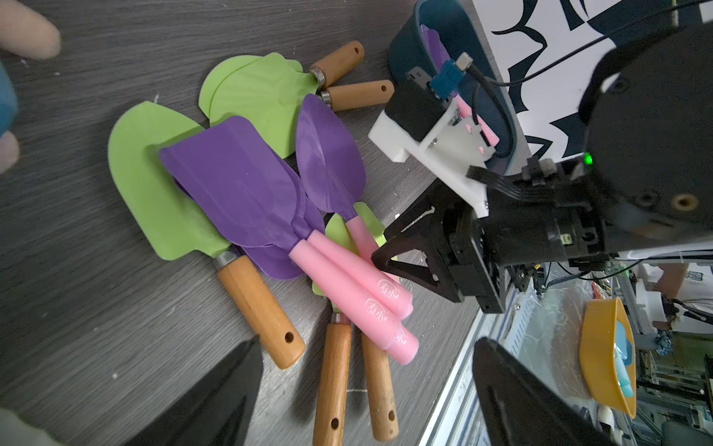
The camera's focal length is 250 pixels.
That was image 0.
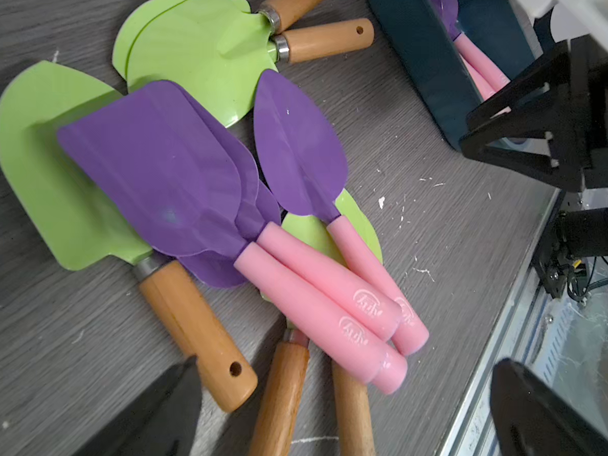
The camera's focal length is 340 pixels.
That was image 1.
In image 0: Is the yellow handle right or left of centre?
left
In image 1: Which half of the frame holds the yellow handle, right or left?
left
